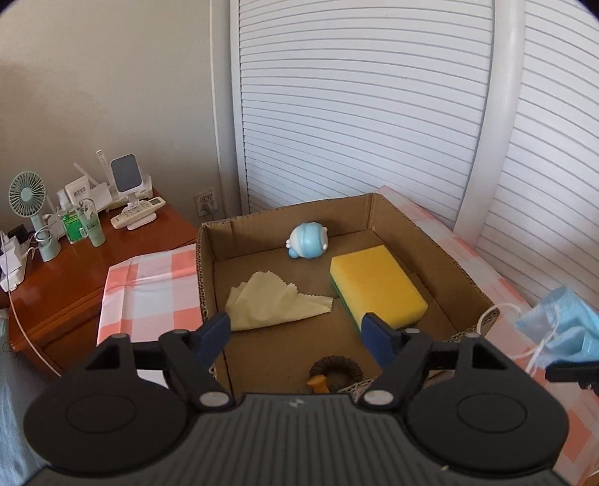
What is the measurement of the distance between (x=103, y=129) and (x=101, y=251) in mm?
380

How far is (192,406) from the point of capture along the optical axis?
0.05 m

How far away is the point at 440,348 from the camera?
0.254 ft

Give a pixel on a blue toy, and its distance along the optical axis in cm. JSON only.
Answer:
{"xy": [308, 241], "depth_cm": 33.2}

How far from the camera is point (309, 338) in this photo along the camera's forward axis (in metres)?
0.26

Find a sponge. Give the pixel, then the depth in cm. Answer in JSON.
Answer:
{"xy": [376, 286], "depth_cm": 26.9}

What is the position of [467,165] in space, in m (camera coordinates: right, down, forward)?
(0.300, -0.146, 0.406)

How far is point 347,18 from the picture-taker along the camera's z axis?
412mm

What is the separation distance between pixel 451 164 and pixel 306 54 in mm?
405

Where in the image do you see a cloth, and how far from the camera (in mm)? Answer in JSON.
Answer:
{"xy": [275, 307], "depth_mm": 275}

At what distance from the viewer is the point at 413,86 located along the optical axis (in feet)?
1.34

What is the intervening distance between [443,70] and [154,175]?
0.81 meters

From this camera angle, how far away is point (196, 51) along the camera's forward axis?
65.1 centimetres

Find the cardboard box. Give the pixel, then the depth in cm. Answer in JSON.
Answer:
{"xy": [464, 277], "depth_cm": 24.0}

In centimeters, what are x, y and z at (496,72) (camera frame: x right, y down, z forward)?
(28.9, -25.6, 26.2)

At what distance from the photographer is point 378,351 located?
0.11 metres

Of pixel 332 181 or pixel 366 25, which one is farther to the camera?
pixel 332 181

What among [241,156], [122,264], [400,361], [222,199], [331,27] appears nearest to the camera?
[400,361]

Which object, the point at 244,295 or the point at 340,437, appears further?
the point at 244,295

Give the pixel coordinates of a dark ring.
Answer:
(336, 368)

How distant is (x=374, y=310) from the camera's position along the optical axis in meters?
0.25

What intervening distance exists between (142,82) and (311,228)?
686mm
